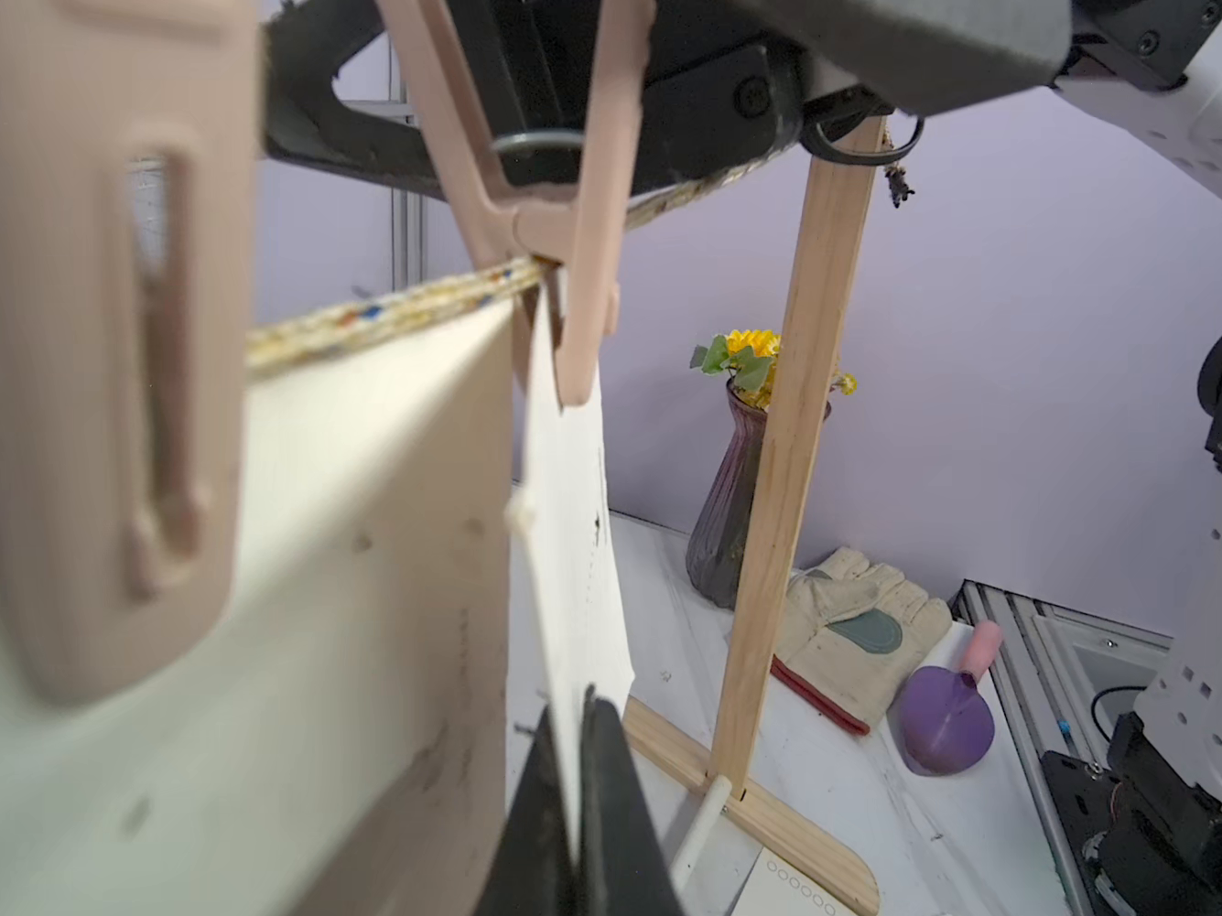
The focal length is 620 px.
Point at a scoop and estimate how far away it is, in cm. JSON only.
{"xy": [945, 721], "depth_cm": 52.5}
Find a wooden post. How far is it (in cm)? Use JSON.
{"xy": [835, 206], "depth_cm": 29.5}
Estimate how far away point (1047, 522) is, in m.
0.677
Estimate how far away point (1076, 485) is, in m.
0.655
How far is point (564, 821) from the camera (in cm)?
7.0
